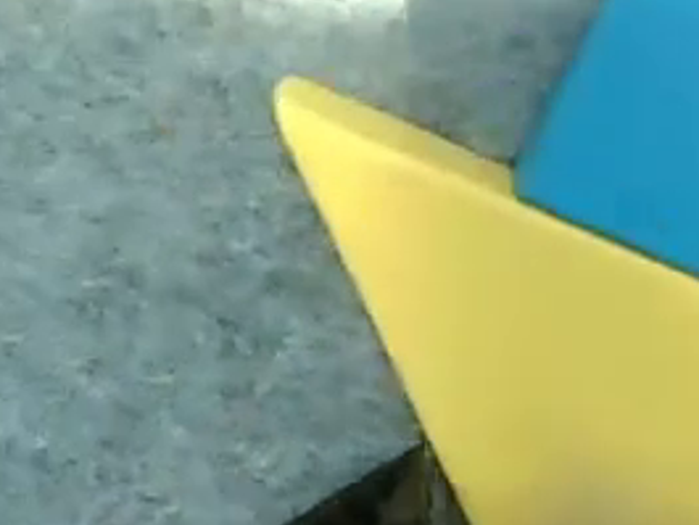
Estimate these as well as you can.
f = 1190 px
distance camera point x=642, y=199 109 mm
distance camera point x=317, y=207 120 mm
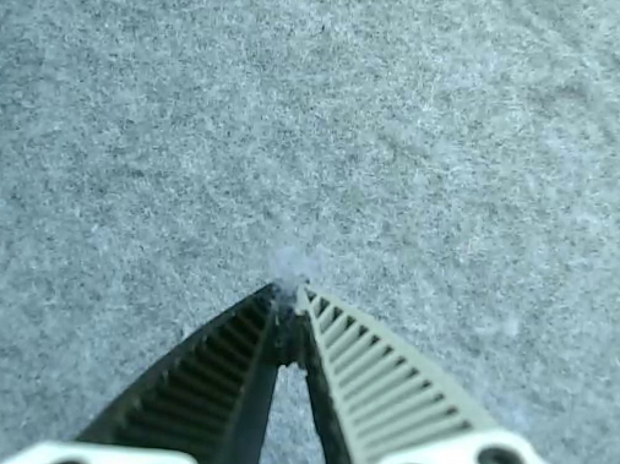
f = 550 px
distance camera point x=396, y=96 178 mm
distance camera point x=444, y=15 181 mm
